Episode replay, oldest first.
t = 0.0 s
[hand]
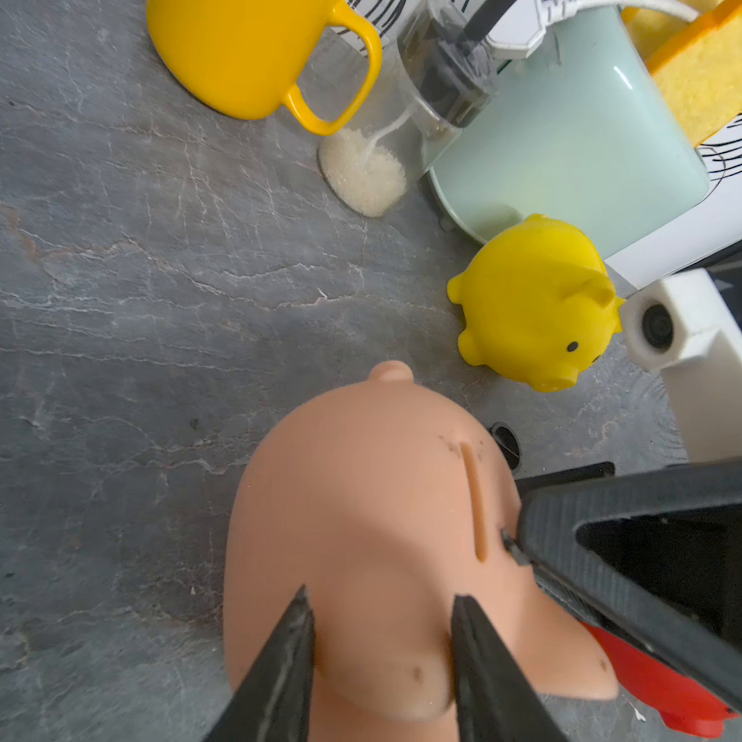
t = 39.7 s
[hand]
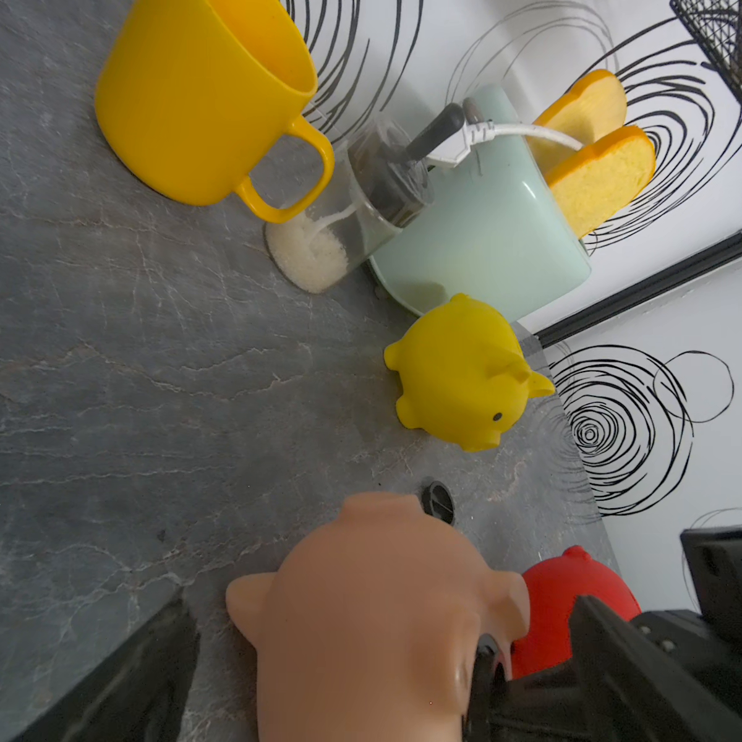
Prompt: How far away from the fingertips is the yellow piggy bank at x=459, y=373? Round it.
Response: 23 cm

